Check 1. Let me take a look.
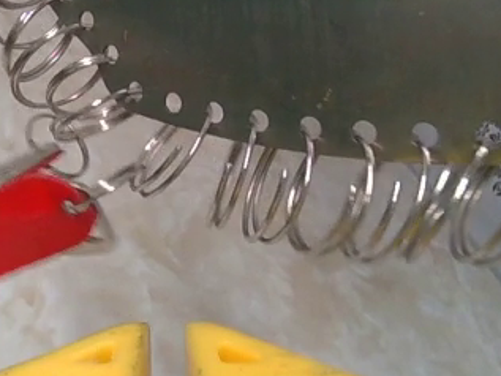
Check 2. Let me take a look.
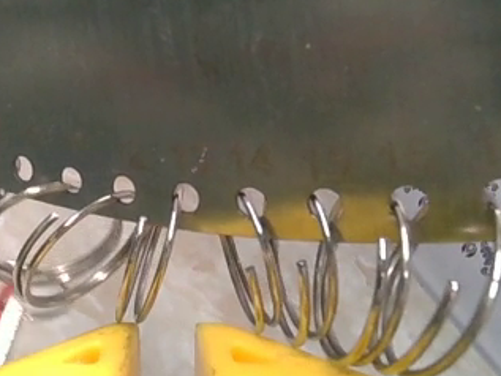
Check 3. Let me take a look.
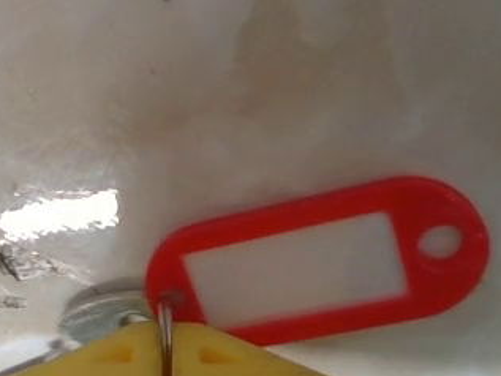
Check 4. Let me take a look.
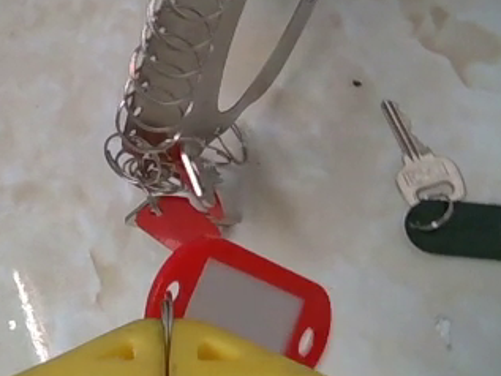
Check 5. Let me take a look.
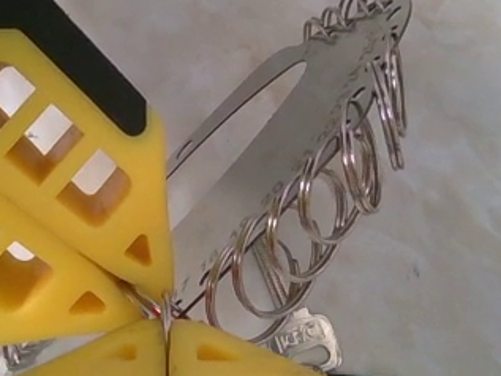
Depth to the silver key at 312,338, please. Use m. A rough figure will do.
0.23
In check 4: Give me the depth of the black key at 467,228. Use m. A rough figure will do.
0.26
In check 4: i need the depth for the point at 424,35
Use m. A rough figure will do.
0.30
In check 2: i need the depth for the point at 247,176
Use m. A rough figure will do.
0.08
